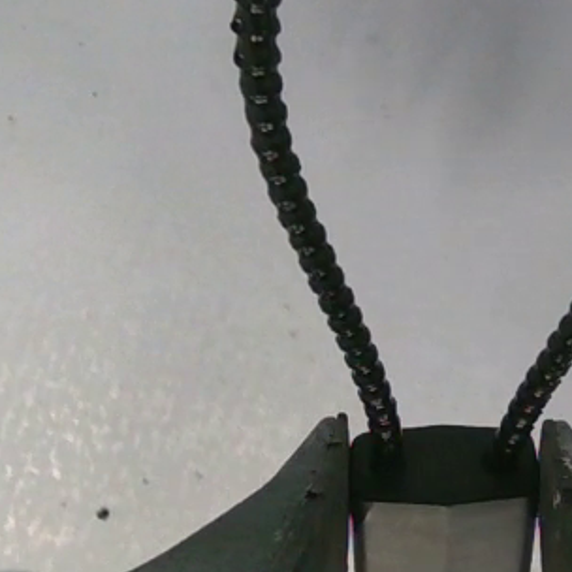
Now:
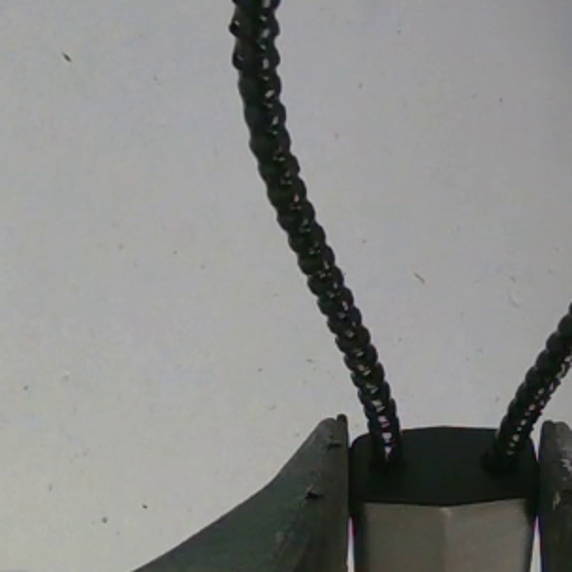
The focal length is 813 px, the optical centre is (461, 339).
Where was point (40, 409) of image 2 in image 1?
[162, 503]
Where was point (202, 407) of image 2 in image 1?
hidden
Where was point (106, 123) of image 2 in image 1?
hidden
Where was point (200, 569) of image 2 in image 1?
on the gripper
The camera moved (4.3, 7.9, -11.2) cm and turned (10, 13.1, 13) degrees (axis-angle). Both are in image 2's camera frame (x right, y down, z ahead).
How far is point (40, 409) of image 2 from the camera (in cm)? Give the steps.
Same point in image 1: (162, 503)
Lens distortion: small
Corrected for the turn = (162, 503) rotated by (-10, -13.1, -13) degrees = (-27, 788)
Parallax in y = 788 - 409 = 379 px
Pixels from centre = 788 - 339 = 449 px
Depth = (focal length * move down - pixels from centre * move ahead) / parallax = (813 * 7.9 - 449 * (-11.2)) / 379 = (6422.7 - (-5028.8)) / 379 = 11451.5 / 379 = 30.2 cm
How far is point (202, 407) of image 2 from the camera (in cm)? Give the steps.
Same point in image 1: hidden, so can't triangulate
Depth ~ 33.3 cm
